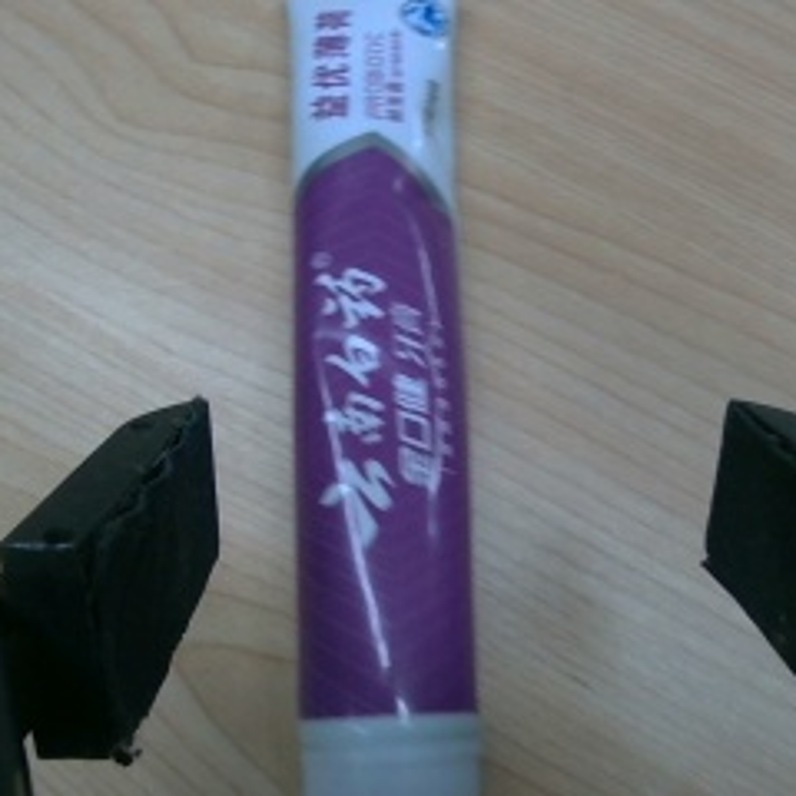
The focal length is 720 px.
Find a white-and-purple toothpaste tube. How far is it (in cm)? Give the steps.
Position in the image: (383, 436)
Edges: (297, 400), (463, 395)
Size in pixels = sqrt((463 - 297)**2 + (400 - 395)**2) = 166 px
Actual size ~ 3.0 cm
Distance from the camera = focal length * actual size / size in pixels = 720 * 3.0 / 166 = 13.0 cm
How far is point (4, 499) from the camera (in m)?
0.143
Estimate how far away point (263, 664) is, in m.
0.135
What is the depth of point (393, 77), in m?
0.160
